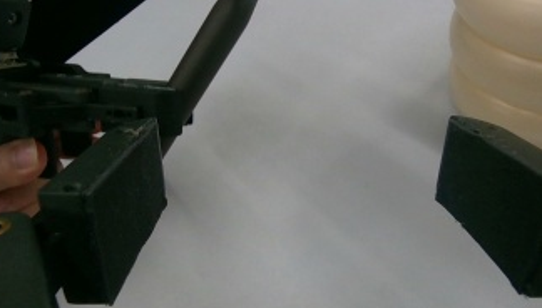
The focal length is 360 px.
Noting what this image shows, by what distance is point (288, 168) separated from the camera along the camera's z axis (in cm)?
24.5

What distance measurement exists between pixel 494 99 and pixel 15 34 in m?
0.268

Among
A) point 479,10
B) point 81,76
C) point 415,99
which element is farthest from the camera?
point 415,99

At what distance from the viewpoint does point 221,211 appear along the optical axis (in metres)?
0.245

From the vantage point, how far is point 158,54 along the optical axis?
15.05 inches

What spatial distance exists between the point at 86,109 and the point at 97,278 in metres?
0.125

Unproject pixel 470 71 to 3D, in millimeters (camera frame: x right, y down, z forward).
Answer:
(101, -42, 180)

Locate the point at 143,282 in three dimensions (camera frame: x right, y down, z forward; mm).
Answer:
(-82, 82, 236)

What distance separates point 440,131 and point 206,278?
6.64 inches

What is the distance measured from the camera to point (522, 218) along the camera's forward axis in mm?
71

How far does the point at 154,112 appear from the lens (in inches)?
7.09

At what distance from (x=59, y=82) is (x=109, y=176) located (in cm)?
15.3

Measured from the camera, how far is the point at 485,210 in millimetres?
82

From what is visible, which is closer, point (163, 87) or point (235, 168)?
point (163, 87)

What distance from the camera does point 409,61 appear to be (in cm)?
26.2

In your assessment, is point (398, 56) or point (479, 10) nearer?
point (479, 10)

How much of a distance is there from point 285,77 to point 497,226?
0.235 metres

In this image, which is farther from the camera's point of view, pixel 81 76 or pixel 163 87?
pixel 81 76

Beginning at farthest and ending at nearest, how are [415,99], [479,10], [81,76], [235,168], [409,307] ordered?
1. [235,168]
2. [415,99]
3. [81,76]
4. [409,307]
5. [479,10]

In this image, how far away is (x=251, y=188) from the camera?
0.247m

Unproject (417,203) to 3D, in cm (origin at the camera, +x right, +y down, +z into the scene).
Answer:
(8.2, 2.7, 20.2)

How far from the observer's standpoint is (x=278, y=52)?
318 mm

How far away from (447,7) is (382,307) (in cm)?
23.0
